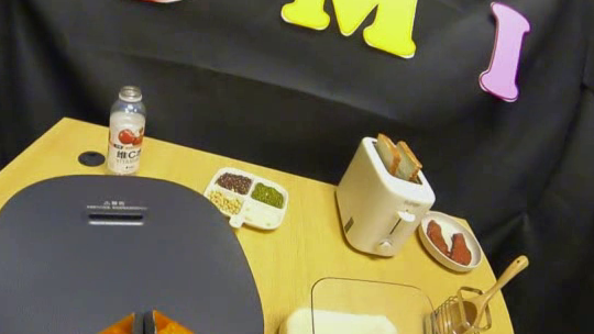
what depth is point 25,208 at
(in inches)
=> Maybe 8.1 inches.
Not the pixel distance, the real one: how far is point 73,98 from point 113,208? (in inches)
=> 25.7 inches or so.
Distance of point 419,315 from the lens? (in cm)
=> Roughly 50.9 centimeters from the viewpoint.
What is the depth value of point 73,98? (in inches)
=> 28.1 inches or so.
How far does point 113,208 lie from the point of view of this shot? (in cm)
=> Estimated at 24.6 centimeters.
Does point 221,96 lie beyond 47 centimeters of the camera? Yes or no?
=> yes
